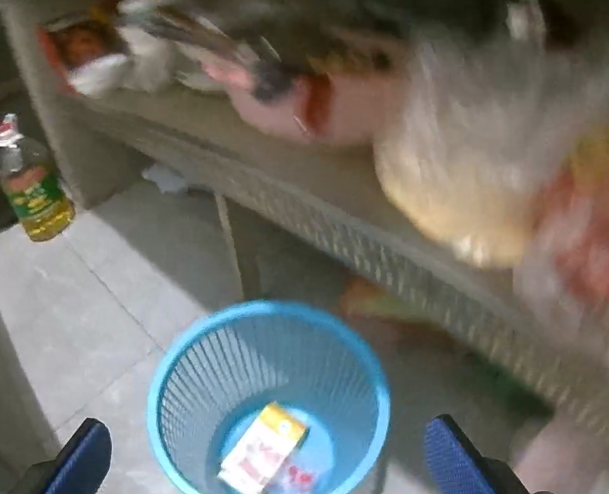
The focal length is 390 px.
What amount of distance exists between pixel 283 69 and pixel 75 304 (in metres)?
0.720

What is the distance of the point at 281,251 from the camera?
826 mm

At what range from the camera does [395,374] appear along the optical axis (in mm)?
628

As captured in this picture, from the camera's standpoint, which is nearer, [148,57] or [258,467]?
[258,467]

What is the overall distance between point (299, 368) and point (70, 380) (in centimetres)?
44.7

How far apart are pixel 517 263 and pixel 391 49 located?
0.390 meters

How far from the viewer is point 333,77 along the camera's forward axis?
33.4 centimetres

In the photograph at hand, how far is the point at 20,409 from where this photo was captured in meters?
0.552

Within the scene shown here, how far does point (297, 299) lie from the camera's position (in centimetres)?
73.3

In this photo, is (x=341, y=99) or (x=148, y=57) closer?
(x=341, y=99)

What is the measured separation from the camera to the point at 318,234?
39.2 centimetres

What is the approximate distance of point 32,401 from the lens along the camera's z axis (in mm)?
568

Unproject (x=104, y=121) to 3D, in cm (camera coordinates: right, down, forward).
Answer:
(-37.2, -25.8, 65.2)

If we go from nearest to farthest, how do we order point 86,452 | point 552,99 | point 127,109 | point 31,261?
point 86,452 → point 552,99 → point 127,109 → point 31,261

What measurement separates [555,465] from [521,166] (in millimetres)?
394

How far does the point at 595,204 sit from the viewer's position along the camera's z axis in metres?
0.228

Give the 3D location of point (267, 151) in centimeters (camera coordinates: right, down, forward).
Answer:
(-4.1, -11.3, 44.7)

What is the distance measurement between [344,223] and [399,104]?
0.399ft

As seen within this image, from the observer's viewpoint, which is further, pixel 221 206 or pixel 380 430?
pixel 221 206

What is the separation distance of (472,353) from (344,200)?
0.450 metres

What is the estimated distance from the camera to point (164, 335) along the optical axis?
2.265 feet

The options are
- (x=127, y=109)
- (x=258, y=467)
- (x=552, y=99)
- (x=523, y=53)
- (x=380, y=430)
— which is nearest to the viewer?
(x=552, y=99)

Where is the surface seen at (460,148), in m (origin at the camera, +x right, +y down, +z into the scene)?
(0.120, -0.079, 0.277)
